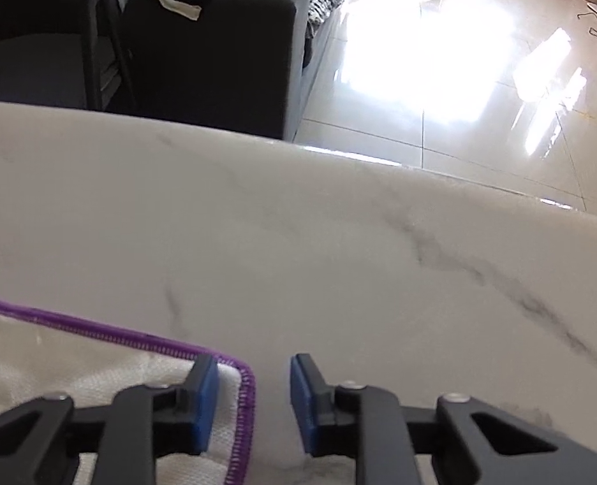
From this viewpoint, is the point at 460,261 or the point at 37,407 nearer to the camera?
the point at 37,407

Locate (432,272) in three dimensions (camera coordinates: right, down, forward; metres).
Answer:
(0.063, 0.014, 0.217)

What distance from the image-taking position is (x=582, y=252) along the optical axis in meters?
0.235

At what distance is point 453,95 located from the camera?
1.669 metres

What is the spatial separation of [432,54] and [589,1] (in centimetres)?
235.8

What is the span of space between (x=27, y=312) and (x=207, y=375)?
11.2cm

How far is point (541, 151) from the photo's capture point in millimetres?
1535

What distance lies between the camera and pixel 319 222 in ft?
0.749

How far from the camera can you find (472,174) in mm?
1401

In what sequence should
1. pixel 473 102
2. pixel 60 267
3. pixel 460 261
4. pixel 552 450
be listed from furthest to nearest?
pixel 473 102
pixel 460 261
pixel 60 267
pixel 552 450

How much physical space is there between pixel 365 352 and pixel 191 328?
0.233 feet

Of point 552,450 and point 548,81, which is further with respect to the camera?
point 548,81

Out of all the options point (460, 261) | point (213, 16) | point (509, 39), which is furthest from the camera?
point (509, 39)

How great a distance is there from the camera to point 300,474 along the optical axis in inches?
6.12

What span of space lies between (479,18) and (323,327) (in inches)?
101.09

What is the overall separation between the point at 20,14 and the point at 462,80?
1.573 metres

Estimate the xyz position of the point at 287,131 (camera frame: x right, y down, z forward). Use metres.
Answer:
(-0.026, -0.277, 1.166)

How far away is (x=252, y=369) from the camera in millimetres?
179

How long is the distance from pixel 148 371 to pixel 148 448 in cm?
10.5

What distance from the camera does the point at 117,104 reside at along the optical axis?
86.7cm

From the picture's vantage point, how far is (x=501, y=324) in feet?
0.663

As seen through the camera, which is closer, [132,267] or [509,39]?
[132,267]

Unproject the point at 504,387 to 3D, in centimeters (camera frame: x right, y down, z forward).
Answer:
(8.9, 6.1, 18.3)
